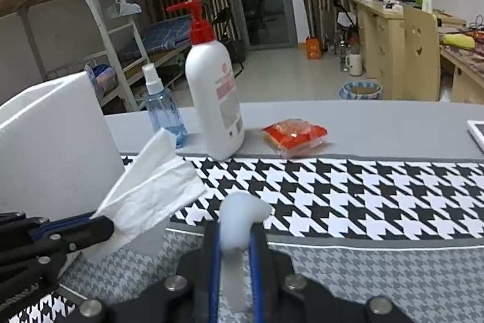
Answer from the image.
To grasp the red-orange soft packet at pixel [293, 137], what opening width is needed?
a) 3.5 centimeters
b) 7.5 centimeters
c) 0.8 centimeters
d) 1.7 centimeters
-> b) 7.5 centimeters
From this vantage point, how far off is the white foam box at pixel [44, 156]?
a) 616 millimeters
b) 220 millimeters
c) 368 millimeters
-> b) 220 millimeters
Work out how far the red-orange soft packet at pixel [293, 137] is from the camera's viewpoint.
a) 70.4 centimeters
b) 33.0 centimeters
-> b) 33.0 centimeters
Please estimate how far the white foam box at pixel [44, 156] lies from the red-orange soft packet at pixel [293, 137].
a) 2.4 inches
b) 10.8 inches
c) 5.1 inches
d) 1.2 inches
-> b) 10.8 inches
